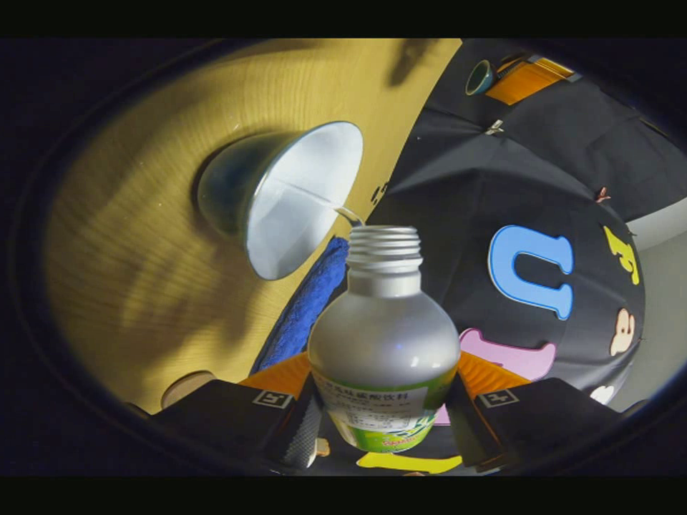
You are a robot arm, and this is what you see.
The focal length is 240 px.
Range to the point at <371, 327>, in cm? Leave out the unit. 7.9
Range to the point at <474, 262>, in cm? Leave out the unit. 50.5
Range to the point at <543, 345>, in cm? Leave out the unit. 37.1
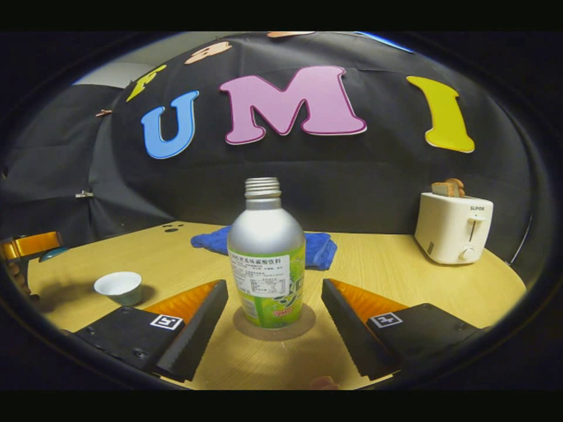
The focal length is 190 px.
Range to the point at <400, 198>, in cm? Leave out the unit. 42.7
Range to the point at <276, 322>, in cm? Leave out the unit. 16.6
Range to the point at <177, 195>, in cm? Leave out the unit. 62.4
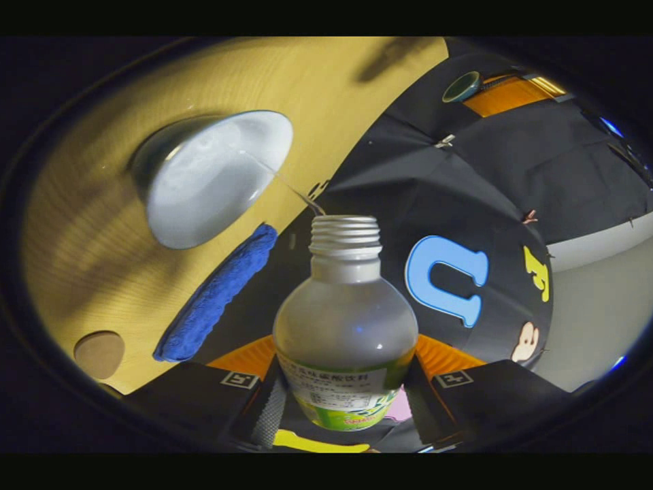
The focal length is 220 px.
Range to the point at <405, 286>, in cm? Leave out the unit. 55.0
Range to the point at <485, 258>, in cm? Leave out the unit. 59.8
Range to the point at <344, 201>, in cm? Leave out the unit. 63.2
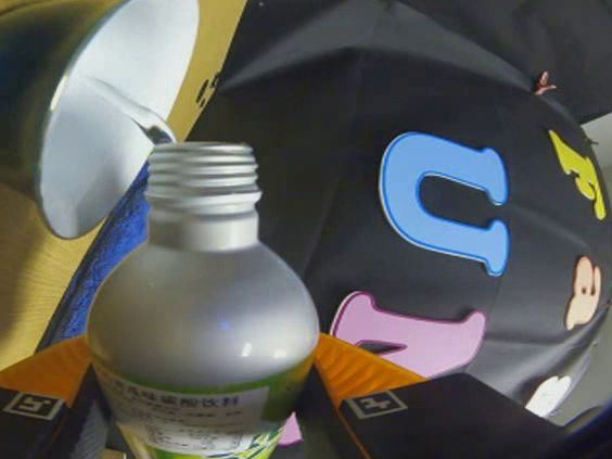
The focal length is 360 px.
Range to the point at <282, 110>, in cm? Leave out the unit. 58.6
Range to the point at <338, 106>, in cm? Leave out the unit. 61.3
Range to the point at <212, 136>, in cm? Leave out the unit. 56.9
